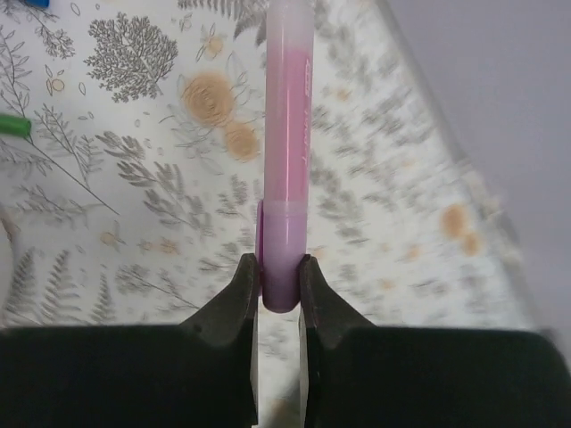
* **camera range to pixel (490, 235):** 43.2 centimeters
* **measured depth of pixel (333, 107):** 31.7 centimeters
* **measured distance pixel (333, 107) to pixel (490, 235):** 26.9 centimeters
